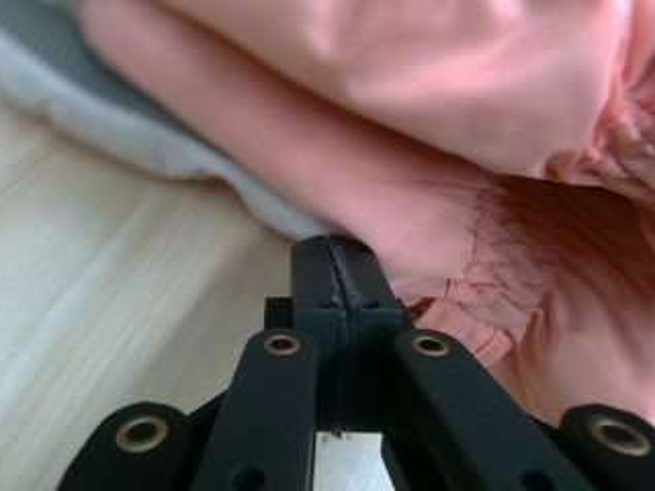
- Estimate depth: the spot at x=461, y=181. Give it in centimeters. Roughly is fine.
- 10 cm
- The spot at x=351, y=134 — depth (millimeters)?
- 95 mm
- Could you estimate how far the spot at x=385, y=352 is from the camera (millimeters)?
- 80 mm
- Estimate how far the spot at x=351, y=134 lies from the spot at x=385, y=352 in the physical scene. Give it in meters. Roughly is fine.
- 0.05 m
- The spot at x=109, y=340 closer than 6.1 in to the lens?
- yes
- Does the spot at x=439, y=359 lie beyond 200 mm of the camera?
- no
